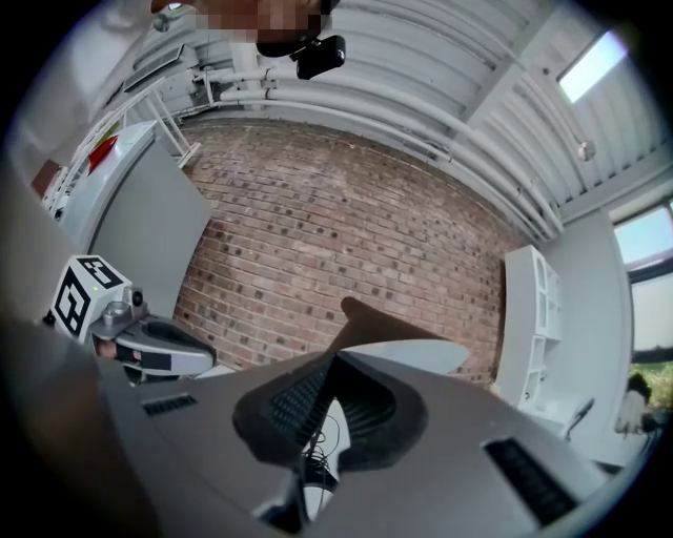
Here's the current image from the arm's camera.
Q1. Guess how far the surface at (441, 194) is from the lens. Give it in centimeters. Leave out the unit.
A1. 109.5

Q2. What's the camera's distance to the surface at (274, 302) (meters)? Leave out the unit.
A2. 0.736

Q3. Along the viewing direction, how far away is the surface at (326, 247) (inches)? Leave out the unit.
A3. 32.9

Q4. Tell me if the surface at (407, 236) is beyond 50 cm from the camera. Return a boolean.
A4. true

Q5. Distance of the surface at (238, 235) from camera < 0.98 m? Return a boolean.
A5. true

